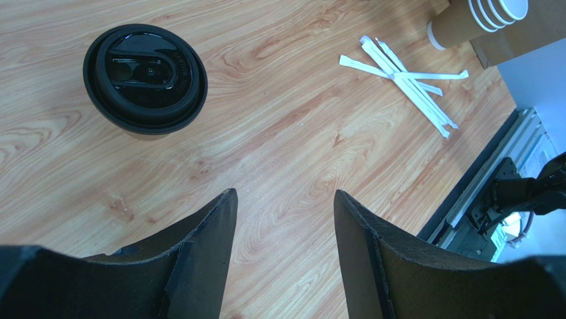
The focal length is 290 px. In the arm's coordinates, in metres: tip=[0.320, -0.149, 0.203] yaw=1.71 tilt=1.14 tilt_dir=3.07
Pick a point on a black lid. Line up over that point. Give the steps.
Black lid: pixel (144, 74)
Where the gripper would land: (213, 212)
Error right in the image ~ -0.078 m
Error up in the image ~ 0.096 m
Image right, in the arm's axes = (cos(yaw), sin(yaw)) = (cos(1.71), sin(1.71)) = (-0.139, 0.990)
Image up, in the arm's axes = (-sin(yaw), cos(yaw)) = (-0.990, -0.139)
Move = error right * image right + error up * image up = -0.078 * (-0.139, 0.990) + 0.096 * (-0.990, -0.139) = (-0.084, -0.091) m
Goal = tip + move = (0.320, -0.149) + (-0.084, -0.091) = (0.236, -0.240) m
Distance to move = sqrt((-0.084)**2 + (-0.091)**2) = 0.124 m
Lined up before moving (within 0.02 m)? 0.124 >= 0.02, so no
